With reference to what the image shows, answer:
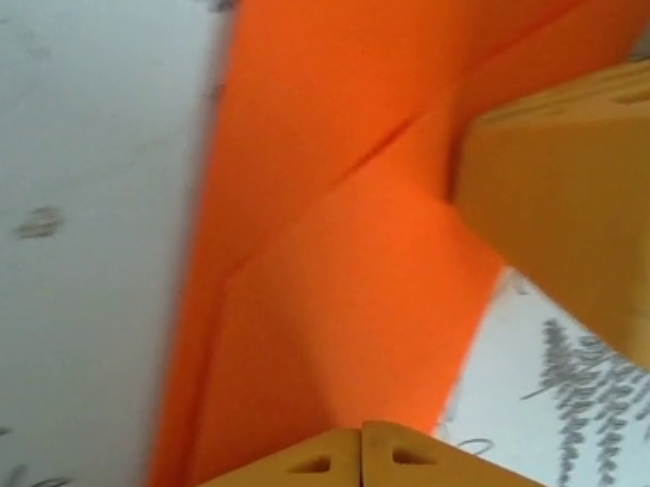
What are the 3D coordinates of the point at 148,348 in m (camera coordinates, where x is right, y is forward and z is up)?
(-0.022, 0.084, -0.013)

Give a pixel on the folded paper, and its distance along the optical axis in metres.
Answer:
(355, 174), 0.097 metres

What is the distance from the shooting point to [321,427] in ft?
0.335

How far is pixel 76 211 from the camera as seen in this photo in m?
0.075

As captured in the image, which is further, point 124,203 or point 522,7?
point 522,7

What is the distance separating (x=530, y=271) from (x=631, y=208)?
0.062ft

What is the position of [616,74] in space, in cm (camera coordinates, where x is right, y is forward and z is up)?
(5.0, 11.2, 2.9)

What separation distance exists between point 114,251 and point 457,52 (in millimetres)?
60

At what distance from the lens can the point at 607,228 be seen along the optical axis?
0.085 meters

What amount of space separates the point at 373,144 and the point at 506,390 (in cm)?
6.2

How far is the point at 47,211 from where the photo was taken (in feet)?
0.240

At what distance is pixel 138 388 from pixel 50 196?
2.6 centimetres

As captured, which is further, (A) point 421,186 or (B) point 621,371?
(B) point 621,371

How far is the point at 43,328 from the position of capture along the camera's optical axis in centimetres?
7.6

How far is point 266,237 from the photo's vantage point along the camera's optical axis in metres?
0.090

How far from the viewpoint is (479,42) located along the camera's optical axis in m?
0.106

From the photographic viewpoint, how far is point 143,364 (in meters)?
0.084

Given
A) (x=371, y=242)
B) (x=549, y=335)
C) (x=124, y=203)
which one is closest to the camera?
(x=124, y=203)
